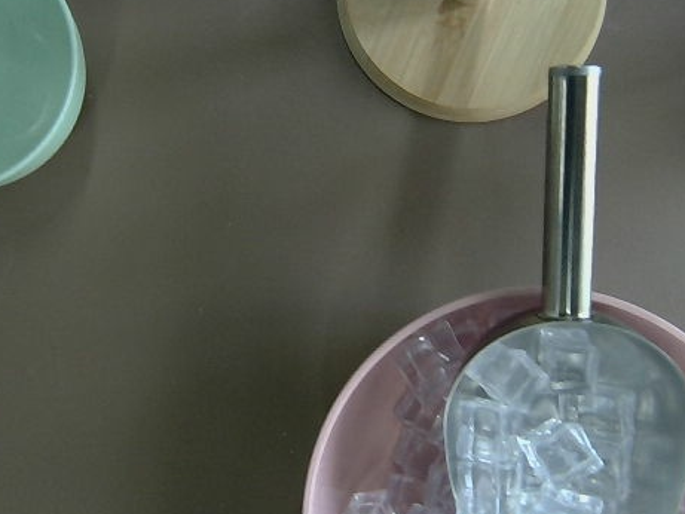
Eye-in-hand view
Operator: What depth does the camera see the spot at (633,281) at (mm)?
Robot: 384 millimetres.
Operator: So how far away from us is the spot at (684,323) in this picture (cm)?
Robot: 38.3 centimetres.
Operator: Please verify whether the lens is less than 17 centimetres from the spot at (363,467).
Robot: No.
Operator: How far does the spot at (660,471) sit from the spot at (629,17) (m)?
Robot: 0.248 metres.
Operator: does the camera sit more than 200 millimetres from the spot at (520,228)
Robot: Yes.
